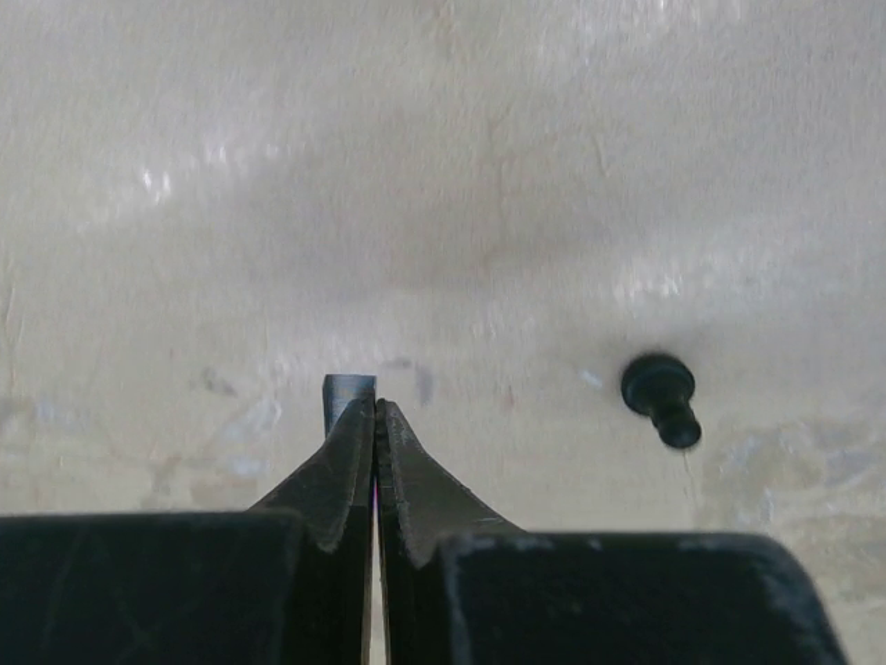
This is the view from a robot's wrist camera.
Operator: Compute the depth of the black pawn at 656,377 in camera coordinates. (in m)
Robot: approximately 0.179 m
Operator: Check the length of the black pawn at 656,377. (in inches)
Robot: approximately 1.2 in
